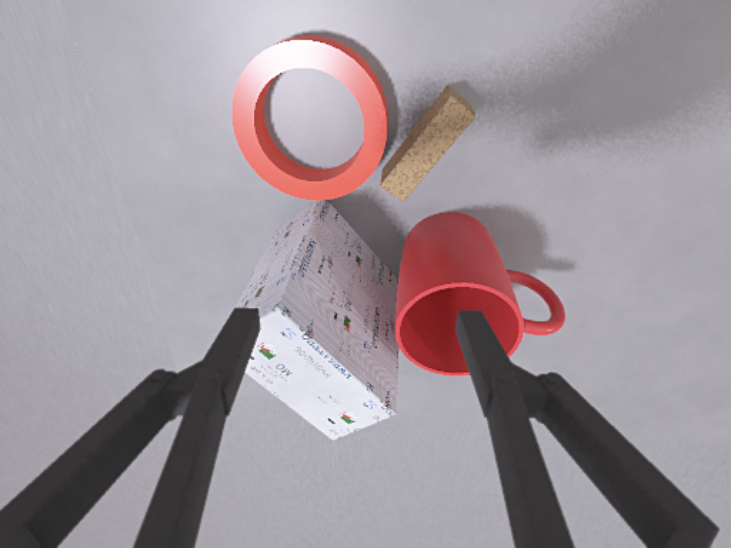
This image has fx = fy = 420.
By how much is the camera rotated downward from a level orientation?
Roughly 54°.

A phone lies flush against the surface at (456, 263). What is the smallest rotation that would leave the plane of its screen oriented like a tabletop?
Roughly 89°.

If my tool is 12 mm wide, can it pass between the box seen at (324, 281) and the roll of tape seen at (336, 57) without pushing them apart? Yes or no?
No.

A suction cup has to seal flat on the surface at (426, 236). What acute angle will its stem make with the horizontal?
Roughly 3°.

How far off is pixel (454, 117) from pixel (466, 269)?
Roughly 95 mm.

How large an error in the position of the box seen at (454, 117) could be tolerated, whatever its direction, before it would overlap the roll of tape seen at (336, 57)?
Roughly 8 mm.

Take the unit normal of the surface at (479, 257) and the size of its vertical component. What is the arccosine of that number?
Roughly 89°.

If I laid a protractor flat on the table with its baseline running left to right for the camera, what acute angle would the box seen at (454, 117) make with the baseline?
Roughly 55°.

